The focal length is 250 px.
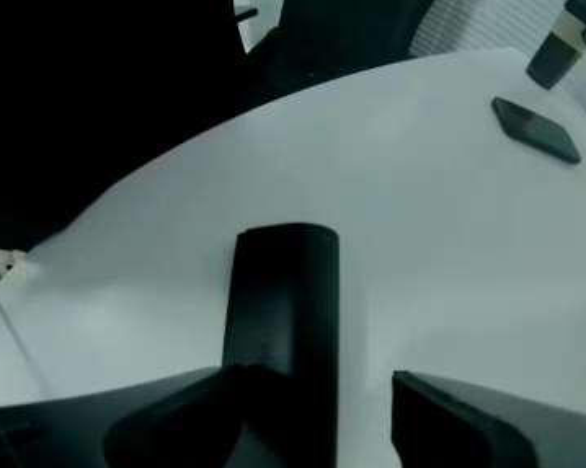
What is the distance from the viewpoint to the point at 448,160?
0.196m

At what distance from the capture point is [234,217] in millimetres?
166

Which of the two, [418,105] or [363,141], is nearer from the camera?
[363,141]

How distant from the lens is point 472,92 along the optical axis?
25.6 centimetres

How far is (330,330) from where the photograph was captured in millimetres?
111

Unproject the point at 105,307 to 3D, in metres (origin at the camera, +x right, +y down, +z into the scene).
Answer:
(-0.124, 0.046, 0.139)

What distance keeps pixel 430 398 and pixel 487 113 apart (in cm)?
33.5

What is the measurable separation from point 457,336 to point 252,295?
13.3 centimetres

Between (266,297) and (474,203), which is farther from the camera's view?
(474,203)

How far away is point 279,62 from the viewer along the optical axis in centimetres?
69.7

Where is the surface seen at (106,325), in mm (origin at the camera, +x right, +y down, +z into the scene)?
(-121, 57, 135)

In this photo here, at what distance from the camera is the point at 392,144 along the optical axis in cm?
20.0

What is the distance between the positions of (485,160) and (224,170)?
244mm

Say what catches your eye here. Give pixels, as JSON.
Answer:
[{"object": "glasses case", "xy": [279, 305]}]

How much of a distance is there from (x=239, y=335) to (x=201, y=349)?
0.037 meters

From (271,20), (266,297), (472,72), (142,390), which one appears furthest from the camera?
(271,20)

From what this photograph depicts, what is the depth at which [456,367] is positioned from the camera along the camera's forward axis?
0.125 meters

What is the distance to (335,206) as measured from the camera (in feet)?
0.562
